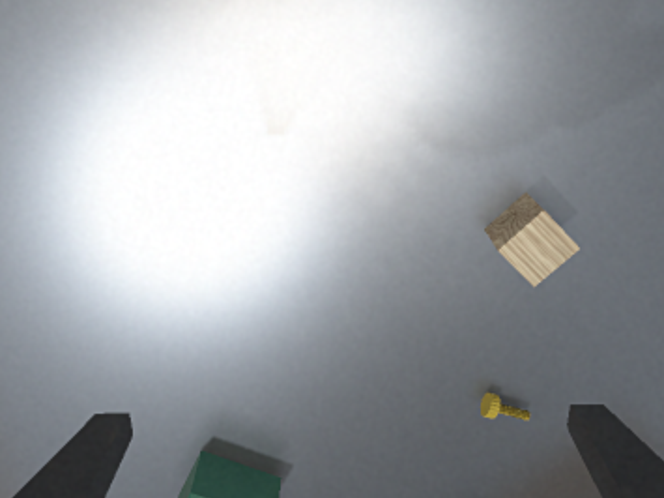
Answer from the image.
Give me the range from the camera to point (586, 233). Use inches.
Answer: Depth: 10.8 in.
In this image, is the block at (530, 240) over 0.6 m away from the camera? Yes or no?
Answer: No.
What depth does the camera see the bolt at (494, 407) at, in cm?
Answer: 29.8 cm from the camera.
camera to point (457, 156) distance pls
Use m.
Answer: Close to 0.261 m.
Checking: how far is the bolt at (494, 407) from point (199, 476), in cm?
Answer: roughly 14.7 cm
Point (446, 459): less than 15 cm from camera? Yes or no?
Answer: No.
